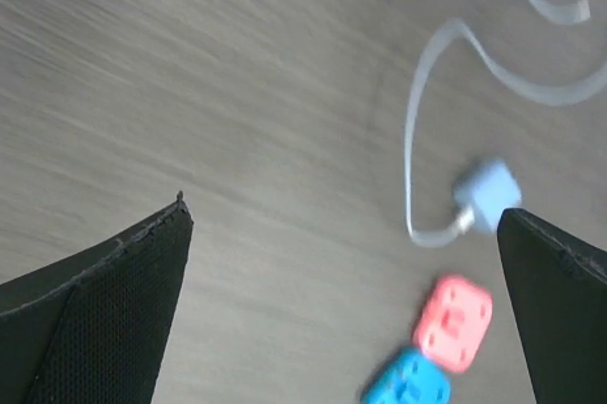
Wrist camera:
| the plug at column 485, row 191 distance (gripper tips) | 11.3 inches |
